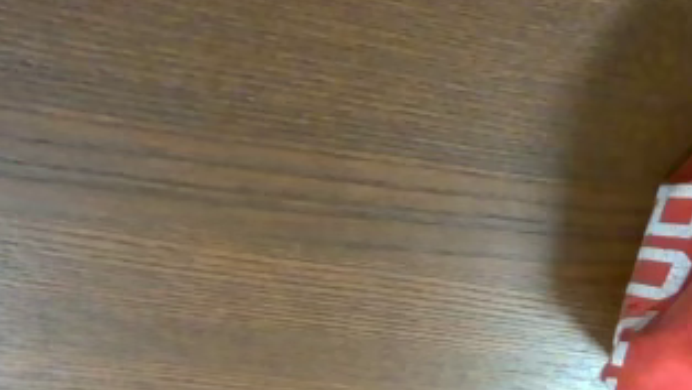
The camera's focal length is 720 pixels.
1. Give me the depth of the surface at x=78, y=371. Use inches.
Approx. 9.7 in.
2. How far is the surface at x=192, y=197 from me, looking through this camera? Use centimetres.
Approx. 23.0 cm.
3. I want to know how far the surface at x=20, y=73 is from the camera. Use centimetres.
Approx. 21.9 cm.
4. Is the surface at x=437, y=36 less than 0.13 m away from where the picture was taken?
No.
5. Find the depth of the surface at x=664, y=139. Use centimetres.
Approx. 22.8 cm.
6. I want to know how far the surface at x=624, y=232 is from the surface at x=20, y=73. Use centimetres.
Approx. 19.0 cm.
